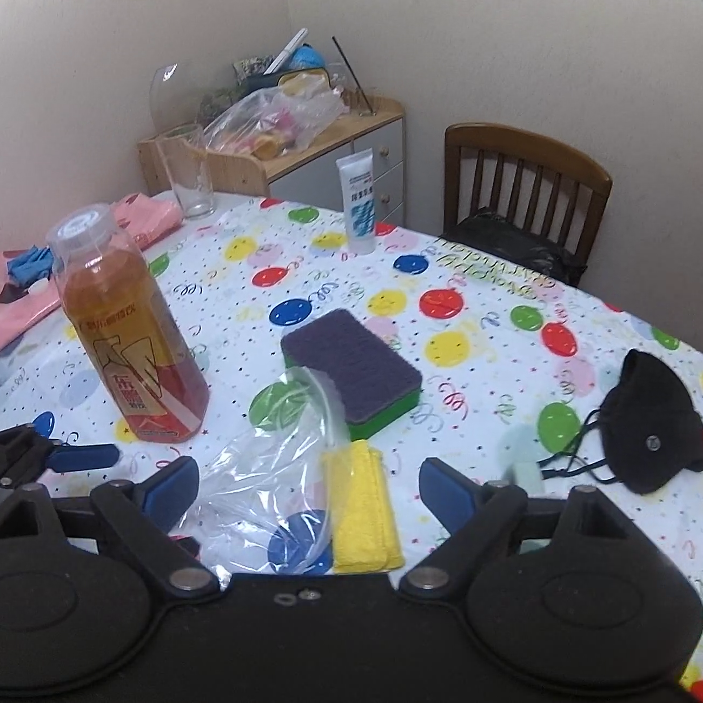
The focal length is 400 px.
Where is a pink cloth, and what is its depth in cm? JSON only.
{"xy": [17, 292], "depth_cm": 50.0}
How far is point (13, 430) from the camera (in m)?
0.22
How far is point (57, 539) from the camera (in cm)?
6.0
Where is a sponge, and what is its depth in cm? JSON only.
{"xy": [352, 373], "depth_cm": 30.1}
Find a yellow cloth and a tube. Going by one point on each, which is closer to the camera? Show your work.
Yellow cloth: at (363, 509), depth ≈ 23.9 cm
Tube: at (360, 206), depth ≈ 41.5 cm
Depths: 23.9 < 41.5
Answer: yellow cloth
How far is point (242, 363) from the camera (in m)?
0.36
